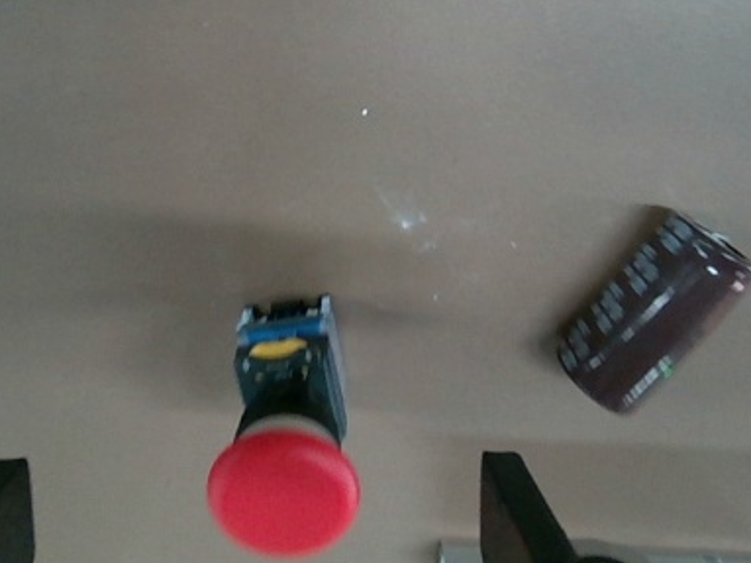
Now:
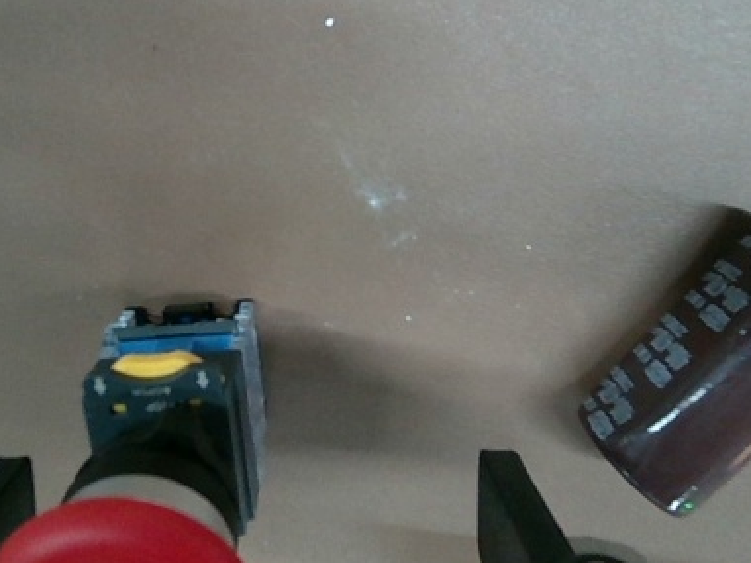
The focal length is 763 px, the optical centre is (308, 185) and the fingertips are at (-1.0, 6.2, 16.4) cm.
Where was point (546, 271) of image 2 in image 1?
[527, 259]
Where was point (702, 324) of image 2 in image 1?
[631, 289]
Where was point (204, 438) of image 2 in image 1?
[313, 391]
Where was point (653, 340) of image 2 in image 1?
[603, 300]
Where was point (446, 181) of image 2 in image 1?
[453, 207]
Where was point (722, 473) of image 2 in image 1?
[649, 388]
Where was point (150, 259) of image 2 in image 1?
[256, 274]
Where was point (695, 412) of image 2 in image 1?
[629, 350]
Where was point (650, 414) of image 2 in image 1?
[600, 352]
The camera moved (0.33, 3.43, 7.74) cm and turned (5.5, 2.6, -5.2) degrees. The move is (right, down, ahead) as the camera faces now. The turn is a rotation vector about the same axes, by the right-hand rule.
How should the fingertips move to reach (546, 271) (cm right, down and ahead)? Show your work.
In image 1: (527, 259)
Lens distortion: small
With the camera's turn undone = (527, 259) rotated by (-5.5, -2.6, 5.2) degrees = (482, 351)
Parallax in y = 351 − 271 = 80 px
Pixels from centre = 351 − 185 = 166 px
Depth = (focal length × move down − pixels from centre × move ahead) / parallax = (763 × 3.43 − 166 × 7.74) / 80 = (2617.09 − 1284.84) / 80 = 1332.25 / 80 = 16.7 cm
Right of the camera = (x − centre x) × depth / focal length = (546 − 308) × 16.7 / 763 = 5.2 cm
Down from the camera = (y − centre y) × depth / focal length = (271 − 185) × 16.7 / 763 = 1.9 cm
Offset = (right, down, depth) − fingertips = (5.2, 1.9, 16.7) − (-1.0, 6.2, 16.4) = (6.2, -4.3, 0.3) cm
Between the fingers? no
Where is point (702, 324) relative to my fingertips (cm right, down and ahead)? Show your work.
In image 1: (631, 289)
Lens distortion: small
With the camera's turn undone = (631, 289) rotated by (-5.5, -2.6, 5.2) degrees = (583, 390)
Parallax in x = 583 − 702 = -119 px
Pixels from centre = 583 − 308 = 275 px
Depth = (focal length × move right − pixels from centre × move ahead) / parallax = (763 × 0.33 − 275 × 7.74) / (-119) = (251.79 − 2128.5) / (-119) = -1876.71 / (-119) = 15.8 cm
Right of the camera = (x − centre x) × depth / focal length = (702 − 308) × 15.8 / 763 = 8.2 cm
Down from the camera = (y − centre y) × depth / focal length = (324 − 185) × 15.8 / 763 = 2.9 cm
Offset = (right, down, depth) − fingertips = (8.2, 2.9, 15.8) − (-1.0, 6.2, 16.4) = (9.2, -3.3, -0.6) cm
Between the fingers? no
